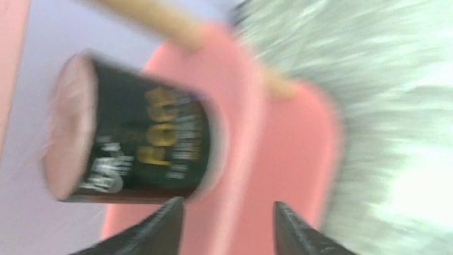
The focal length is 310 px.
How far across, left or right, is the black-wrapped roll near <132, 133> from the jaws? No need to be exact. left 6 centimeters
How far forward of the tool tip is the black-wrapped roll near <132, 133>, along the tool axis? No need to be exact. 6 centimeters
